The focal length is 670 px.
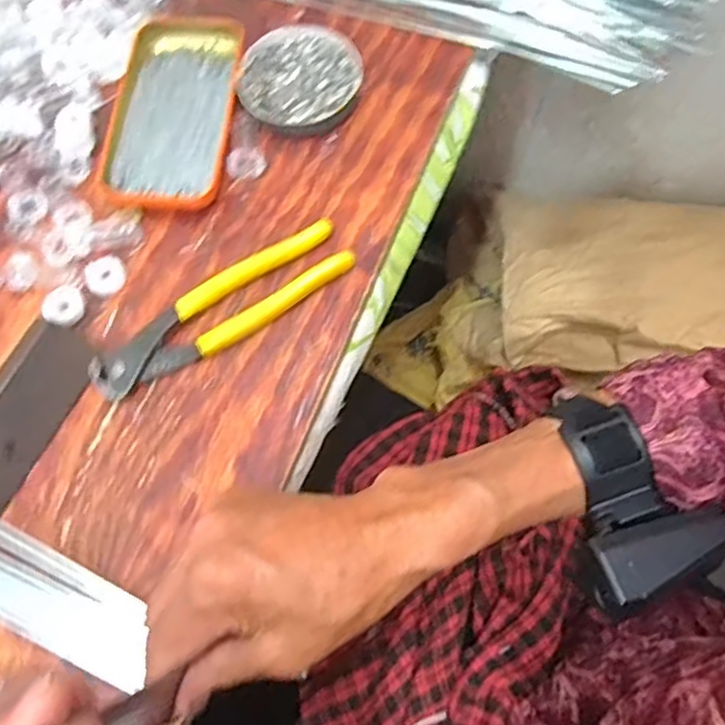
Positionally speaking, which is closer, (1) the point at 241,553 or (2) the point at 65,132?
(1) the point at 241,553

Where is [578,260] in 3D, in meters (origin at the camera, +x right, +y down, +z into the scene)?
(0.274, -0.129, 0.845)

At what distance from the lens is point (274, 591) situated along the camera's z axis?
276 millimetres

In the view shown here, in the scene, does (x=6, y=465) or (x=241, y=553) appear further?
(x=6, y=465)

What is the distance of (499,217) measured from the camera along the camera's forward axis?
908 millimetres

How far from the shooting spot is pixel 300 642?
282 millimetres

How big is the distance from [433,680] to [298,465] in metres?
0.182

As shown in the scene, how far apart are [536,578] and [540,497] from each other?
214mm

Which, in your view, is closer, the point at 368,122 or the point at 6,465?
the point at 6,465

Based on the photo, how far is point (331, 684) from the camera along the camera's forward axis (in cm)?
48.0

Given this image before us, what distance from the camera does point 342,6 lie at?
48.1cm

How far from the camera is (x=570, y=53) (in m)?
0.464

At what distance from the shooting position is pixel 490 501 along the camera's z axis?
0.297m

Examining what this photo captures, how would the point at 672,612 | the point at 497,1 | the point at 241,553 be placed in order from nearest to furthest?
the point at 241,553
the point at 672,612
the point at 497,1

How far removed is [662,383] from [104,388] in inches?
11.70

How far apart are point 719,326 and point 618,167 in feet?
1.022

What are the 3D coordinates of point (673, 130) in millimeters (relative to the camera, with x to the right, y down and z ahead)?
(394, -294, 839)

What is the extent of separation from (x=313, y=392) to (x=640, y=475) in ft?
0.599

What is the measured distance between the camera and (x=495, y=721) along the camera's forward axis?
1.396ft

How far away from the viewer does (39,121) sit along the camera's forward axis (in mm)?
451

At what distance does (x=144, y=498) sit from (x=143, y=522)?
0.043 feet

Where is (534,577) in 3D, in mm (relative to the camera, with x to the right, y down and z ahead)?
(125, 156, 488)

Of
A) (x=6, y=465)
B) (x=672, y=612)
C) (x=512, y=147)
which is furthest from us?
(x=512, y=147)
